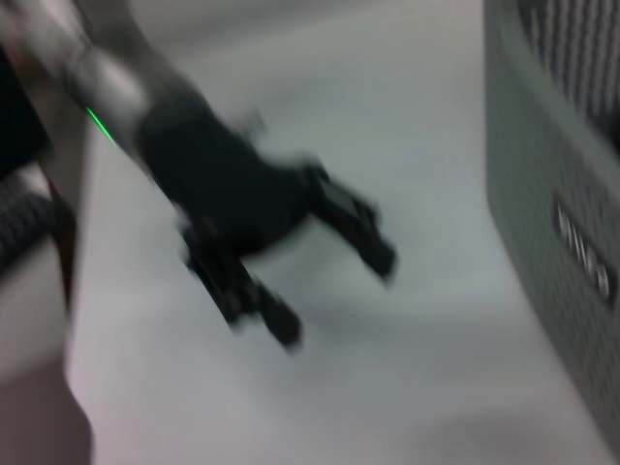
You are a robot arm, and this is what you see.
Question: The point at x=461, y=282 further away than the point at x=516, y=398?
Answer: yep

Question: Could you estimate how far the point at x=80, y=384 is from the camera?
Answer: around 15.0 inches

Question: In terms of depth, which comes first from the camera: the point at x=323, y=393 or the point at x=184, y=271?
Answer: the point at x=323, y=393

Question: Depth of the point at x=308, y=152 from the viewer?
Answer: around 19.1 inches

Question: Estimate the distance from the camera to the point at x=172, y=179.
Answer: around 10.8 inches

